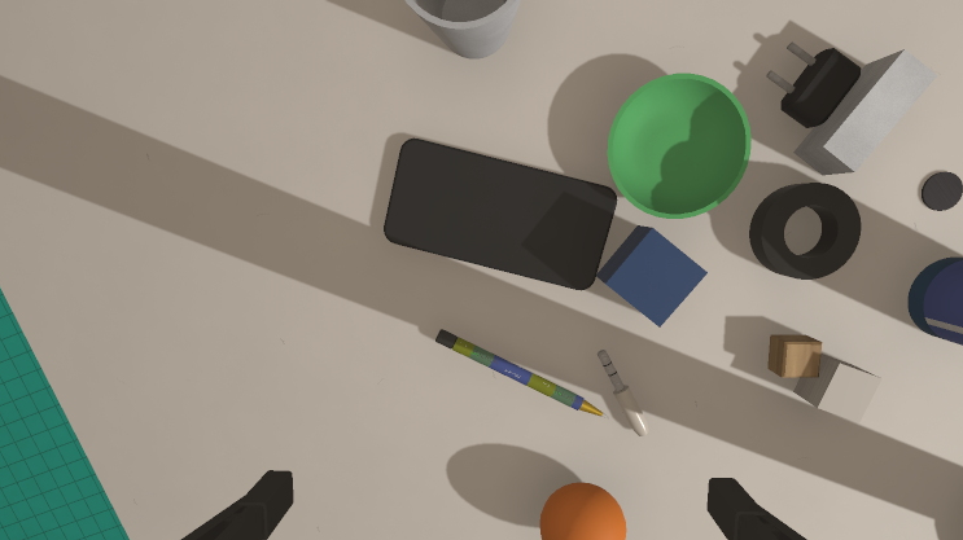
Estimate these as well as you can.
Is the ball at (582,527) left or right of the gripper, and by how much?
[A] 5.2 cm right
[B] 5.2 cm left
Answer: [A] 5.2 cm right
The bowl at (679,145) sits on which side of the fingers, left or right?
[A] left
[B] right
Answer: [B] right
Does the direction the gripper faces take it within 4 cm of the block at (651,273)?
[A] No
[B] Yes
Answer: [A] No
